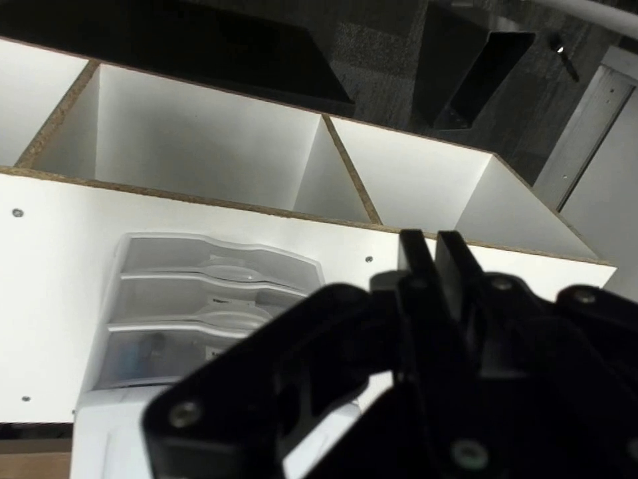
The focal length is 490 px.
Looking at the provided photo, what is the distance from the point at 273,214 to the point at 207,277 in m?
0.084

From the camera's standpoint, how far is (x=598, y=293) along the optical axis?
4.56 inches

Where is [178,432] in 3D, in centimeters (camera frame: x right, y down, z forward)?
(-2.2, 3.1, 8.0)

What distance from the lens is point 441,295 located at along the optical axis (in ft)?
0.398

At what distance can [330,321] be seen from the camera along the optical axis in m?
0.109

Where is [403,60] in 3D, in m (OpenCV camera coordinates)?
(0.194, -0.408, 1.105)

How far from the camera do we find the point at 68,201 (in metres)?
0.381

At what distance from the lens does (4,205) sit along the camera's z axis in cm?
37.8

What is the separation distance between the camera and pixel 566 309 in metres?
0.114

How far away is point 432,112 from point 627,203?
604 mm

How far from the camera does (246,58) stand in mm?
786

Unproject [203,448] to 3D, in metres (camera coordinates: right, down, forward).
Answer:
(-0.019, 0.034, 0.080)

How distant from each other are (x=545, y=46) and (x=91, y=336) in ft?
3.919

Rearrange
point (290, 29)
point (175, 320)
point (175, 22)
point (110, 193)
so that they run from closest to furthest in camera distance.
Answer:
point (175, 320) < point (110, 193) < point (175, 22) < point (290, 29)

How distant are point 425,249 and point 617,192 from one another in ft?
4.403

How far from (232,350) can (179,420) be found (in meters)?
0.020

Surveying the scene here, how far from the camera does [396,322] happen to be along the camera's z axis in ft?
0.385

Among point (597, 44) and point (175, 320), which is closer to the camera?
point (175, 320)

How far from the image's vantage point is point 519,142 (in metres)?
1.312

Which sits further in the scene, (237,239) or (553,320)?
(237,239)

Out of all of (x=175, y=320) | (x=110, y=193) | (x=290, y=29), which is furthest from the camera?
(x=290, y=29)

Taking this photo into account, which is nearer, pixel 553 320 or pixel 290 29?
pixel 553 320

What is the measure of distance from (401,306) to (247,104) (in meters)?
0.574
